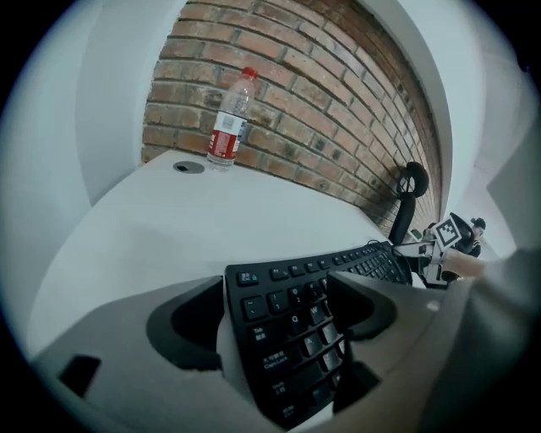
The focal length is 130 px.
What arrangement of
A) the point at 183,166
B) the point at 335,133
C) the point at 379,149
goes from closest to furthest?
the point at 183,166 → the point at 335,133 → the point at 379,149

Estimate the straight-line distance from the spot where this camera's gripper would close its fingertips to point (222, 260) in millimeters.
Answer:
61

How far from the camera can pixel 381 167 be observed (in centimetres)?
46.4

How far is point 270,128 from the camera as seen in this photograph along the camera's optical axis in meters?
0.302

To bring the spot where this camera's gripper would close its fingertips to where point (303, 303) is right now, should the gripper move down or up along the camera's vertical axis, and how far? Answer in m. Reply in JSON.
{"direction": "down", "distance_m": 0.023}

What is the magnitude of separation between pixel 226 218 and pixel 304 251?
120mm

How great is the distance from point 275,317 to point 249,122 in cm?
38.1

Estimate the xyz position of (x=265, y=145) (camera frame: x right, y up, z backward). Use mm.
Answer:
(-25, 197, -328)

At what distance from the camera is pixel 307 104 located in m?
0.276

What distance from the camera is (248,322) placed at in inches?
2.98

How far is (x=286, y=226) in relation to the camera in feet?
0.695

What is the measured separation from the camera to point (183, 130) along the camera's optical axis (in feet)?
0.822

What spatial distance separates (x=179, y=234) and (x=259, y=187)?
0.662 ft

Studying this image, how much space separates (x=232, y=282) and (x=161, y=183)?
197 mm

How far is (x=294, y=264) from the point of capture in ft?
0.381

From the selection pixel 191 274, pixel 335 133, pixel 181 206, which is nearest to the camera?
pixel 191 274

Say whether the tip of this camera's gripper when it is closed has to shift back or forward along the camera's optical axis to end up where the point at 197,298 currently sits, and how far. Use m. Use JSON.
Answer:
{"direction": "back", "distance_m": 0.050}

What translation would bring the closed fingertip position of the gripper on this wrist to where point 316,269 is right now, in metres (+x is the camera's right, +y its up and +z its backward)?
(0.034, 0.000, -0.008)

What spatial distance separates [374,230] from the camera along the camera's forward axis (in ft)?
1.352

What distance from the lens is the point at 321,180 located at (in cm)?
44.4

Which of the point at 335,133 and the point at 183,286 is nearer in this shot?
the point at 183,286

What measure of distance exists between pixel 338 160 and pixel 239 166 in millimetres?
336

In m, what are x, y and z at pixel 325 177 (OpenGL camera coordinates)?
(0.190, 0.141, -0.439)

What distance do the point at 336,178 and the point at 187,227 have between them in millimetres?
493

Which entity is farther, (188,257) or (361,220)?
(361,220)

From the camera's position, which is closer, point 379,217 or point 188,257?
point 188,257

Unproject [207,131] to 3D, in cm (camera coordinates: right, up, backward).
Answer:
(-17.0, 21.6, -27.0)
